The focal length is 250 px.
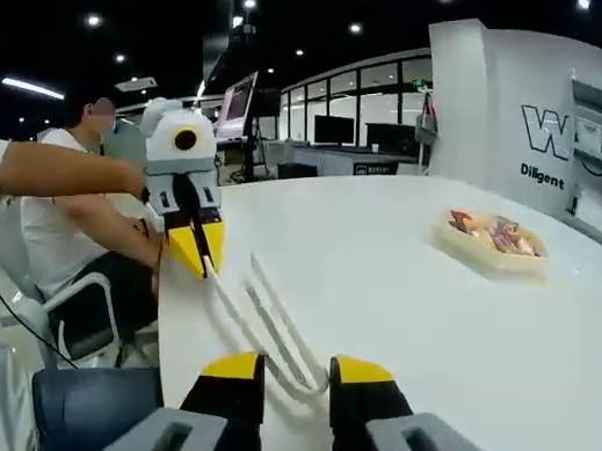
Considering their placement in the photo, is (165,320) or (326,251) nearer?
(165,320)

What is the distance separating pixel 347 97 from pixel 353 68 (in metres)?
0.62

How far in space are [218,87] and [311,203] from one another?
18.262 feet

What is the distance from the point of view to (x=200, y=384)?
2.63 inches

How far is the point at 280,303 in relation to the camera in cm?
19.6

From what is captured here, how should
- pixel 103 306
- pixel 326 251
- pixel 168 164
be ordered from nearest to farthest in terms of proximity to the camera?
pixel 168 164 < pixel 326 251 < pixel 103 306

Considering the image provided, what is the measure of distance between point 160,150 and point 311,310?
0.21 m

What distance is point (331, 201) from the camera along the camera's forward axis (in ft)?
1.70

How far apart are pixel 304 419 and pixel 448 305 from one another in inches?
6.62

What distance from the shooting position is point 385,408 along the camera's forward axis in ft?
0.19

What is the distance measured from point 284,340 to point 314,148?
9.073ft

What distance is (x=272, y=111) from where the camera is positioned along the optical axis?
8.193 ft

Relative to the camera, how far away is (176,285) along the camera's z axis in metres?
0.21

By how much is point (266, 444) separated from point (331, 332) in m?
0.10

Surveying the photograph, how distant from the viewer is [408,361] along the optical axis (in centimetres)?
13.9

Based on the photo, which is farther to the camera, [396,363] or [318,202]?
[318,202]

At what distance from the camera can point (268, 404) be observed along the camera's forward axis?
0.11 meters

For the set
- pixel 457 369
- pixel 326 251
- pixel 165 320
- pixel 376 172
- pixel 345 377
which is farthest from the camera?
pixel 376 172

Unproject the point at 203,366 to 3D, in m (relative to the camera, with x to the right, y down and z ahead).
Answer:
(-0.063, 0.091, 0.131)

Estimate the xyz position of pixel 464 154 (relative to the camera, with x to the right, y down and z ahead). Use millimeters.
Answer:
(1677, -759, 2035)

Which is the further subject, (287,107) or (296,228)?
(287,107)

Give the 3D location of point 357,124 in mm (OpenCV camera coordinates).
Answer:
(1033, -1840, 4099)

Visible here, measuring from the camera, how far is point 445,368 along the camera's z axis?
0.419 ft
